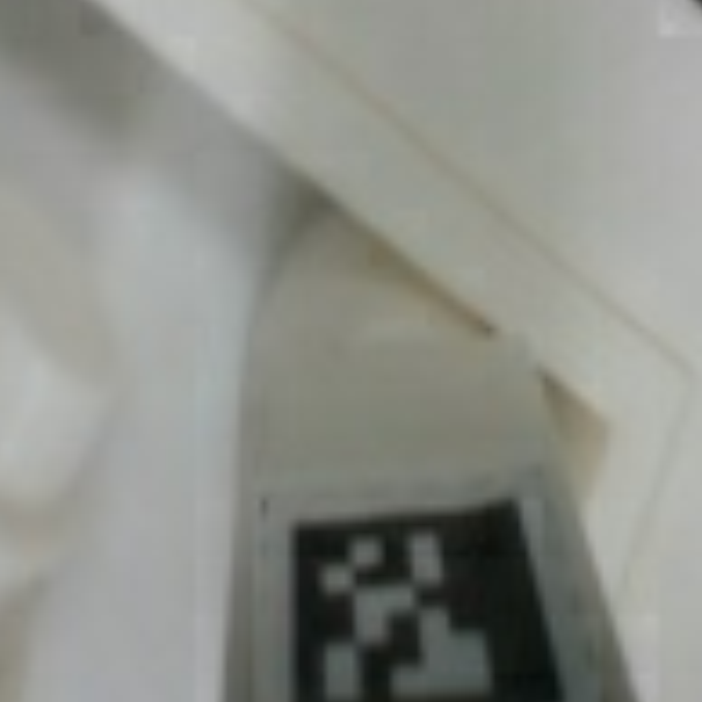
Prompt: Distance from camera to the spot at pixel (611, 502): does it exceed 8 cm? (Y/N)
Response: Y

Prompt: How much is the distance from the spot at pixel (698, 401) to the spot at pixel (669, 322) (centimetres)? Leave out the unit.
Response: 0.7

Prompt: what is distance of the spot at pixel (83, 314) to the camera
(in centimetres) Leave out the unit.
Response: 13.6

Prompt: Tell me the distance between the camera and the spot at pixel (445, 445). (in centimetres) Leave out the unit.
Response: 10.1

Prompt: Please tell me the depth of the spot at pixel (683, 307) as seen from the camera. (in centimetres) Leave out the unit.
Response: 12.8

